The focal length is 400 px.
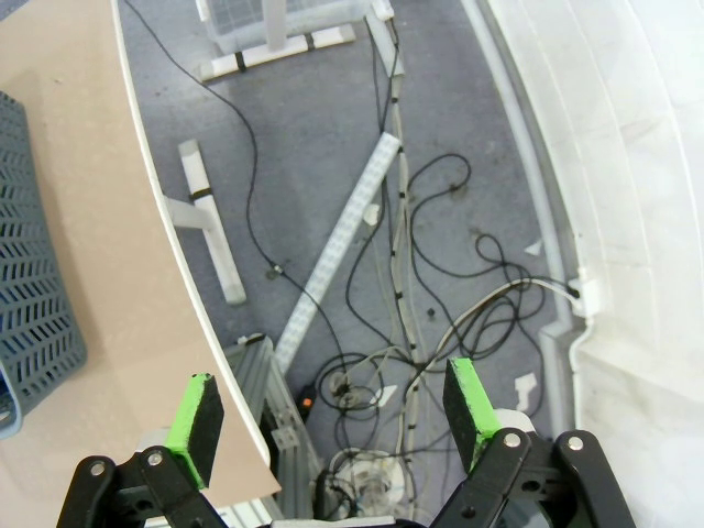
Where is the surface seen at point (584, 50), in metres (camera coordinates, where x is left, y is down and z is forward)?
(-0.636, -0.612, 0.845)

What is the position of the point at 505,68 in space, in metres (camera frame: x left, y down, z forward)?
(-0.527, -0.705, 1.185)

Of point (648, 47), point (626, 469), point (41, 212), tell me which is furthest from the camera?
point (626, 469)

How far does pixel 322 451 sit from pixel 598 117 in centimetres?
134.6

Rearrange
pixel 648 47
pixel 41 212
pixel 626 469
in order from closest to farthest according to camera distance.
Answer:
pixel 41 212 → pixel 648 47 → pixel 626 469

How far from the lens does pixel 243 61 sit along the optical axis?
110.0 centimetres

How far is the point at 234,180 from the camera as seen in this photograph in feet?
3.792

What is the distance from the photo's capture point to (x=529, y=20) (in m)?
0.993

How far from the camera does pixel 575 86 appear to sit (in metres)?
0.950

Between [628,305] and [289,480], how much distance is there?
1.096 metres

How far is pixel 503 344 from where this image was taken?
1310mm

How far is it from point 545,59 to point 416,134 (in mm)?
491

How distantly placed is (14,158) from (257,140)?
0.948m

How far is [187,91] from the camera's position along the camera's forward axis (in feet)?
3.638

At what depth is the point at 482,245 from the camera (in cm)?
126.5

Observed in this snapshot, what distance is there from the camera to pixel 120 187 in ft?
0.991

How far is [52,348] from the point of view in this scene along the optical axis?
0.257 metres

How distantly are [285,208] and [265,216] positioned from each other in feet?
0.210

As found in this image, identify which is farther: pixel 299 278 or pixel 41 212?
pixel 299 278

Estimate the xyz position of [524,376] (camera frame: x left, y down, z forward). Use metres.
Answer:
(-0.626, 0.374, 1.336)

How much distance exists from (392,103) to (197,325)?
1072mm

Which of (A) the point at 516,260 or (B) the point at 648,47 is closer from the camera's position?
(B) the point at 648,47
